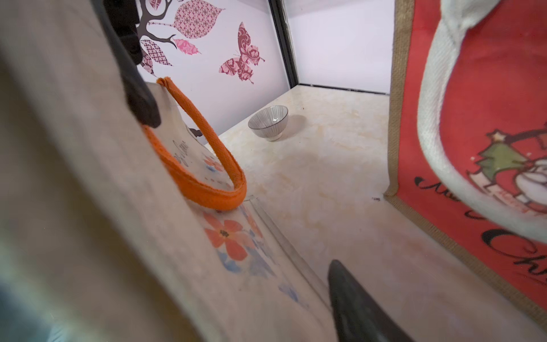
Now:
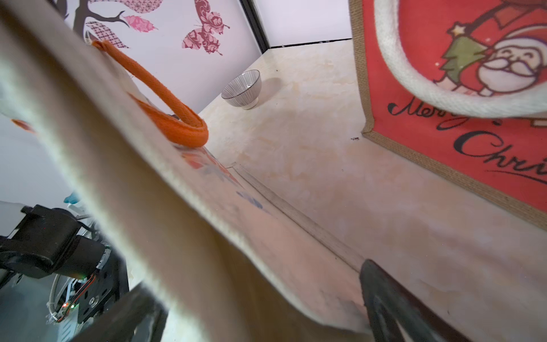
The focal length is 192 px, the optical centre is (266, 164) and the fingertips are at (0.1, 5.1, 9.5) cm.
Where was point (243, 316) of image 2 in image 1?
out of view
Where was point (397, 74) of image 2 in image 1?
[433, 166]
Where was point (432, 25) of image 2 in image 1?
[471, 125]
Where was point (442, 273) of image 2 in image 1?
out of view
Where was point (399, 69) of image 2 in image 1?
[436, 162]
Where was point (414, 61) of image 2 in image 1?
[450, 155]
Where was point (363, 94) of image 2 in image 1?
[391, 161]
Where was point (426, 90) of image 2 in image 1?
[461, 189]
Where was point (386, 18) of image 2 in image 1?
[429, 115]
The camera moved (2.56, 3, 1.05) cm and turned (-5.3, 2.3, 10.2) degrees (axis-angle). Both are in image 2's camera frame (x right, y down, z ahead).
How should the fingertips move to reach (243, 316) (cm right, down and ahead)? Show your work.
Match in image 1: out of view, so can't triangulate
Depth by eye ≈ 11.4 cm
Right of the camera ≈ -1.4 cm
Down from the camera ≈ 8.4 cm
From the fingertips = (right, down, depth) - fingertips = (-1.4, 8.4, 11.4) - (0.1, 5.1, 9.5) = (-1.5, 3.3, 1.9) cm
Between the fingers? no
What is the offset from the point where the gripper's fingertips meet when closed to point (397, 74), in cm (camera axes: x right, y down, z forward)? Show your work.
Match in image 1: (433, 166)
Lens distortion: small, but non-square pixels can throw off triangulation
Depth by eye ≈ 15.9 cm
Right of the camera ≈ 10.9 cm
Down from the camera ≈ -6.9 cm
From the fingertips = (right, down, depth) - fingertips = (10.9, -6.9, 15.9) - (0.1, 5.1, 9.5) = (10.8, -12.0, 6.4) cm
Between the fingers? no
